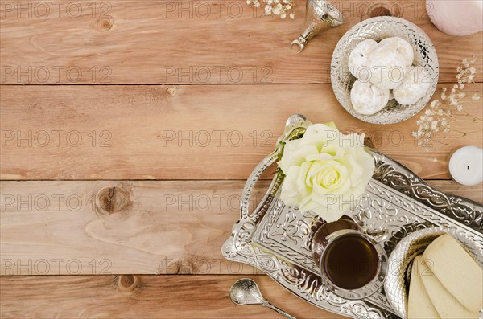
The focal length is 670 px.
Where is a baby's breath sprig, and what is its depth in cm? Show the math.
Location: (446, 108)
Edge pixels: (421, 145), (475, 59)
Size in the image = √((475 - 421)² + (145 - 59)²) = 102 px
Physical size ≈ 10.7 cm
Distance from the camera = focal length × physical size / size in the image = 670 × 10.7 / 102 = 70.3 cm
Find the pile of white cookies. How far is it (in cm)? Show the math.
Location: (385, 75)
Edge pixels: (356, 80), (423, 70)
Size in the image = √((423 - 356)² + (80 - 70)²) = 68 px
Physical size ≈ 6.7 cm
Distance from the camera = focal length × physical size / size in the image = 670 × 6.7 / 68 = 66.0 cm
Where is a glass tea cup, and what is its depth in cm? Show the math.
Location: (348, 259)
Edge pixels: (323, 224), (373, 292)
Size in the image = √((373 - 323)² + (292 - 224)²) = 84 px
Physical size ≈ 8.0 cm
Distance from the camera = focal length × physical size / size in the image = 670 × 8.0 / 84 = 63.8 cm
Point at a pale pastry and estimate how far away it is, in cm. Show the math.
Location: (386, 67)
Edge pixels: (379, 47), (394, 87)
Size in the image = √((394 - 379)² + (87 - 47)²) = 43 px
Physical size ≈ 4.2 cm
Distance from the camera = focal length × physical size / size in the image = 670 × 4.2 / 43 = 65.4 cm
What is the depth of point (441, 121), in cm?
70.1
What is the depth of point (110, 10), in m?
0.714
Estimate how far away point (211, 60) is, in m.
0.710
